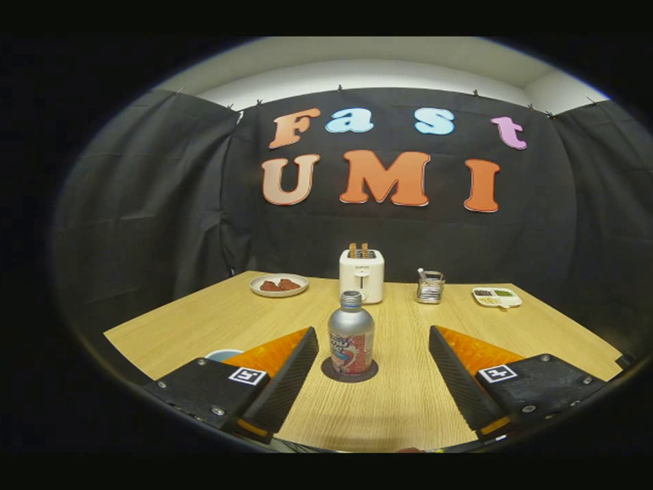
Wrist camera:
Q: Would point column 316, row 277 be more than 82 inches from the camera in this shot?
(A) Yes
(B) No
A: B
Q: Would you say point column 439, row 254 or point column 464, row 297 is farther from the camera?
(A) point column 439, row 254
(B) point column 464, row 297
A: A
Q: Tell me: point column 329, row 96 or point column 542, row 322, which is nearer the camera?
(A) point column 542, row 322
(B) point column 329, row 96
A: A
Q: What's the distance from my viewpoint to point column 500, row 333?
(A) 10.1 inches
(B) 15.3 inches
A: B
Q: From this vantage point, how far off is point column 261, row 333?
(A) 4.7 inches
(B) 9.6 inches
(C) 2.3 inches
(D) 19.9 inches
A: D
